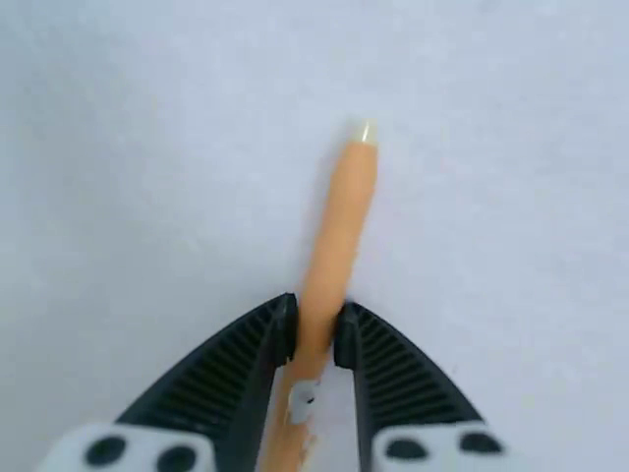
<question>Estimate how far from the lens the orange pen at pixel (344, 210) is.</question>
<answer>roughly 13.0cm</answer>
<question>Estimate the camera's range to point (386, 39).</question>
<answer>roughly 12.4cm</answer>
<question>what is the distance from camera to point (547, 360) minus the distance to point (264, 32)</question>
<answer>roughly 2.1cm</answer>
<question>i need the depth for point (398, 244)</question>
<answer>roughly 13.9cm</answer>
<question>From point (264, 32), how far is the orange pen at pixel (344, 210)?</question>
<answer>roughly 5.5cm</answer>
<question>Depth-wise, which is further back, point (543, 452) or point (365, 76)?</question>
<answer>point (543, 452)</answer>
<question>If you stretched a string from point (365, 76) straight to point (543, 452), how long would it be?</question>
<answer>roughly 14.1cm</answer>
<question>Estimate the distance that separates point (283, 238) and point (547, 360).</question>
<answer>roughly 9.5cm</answer>
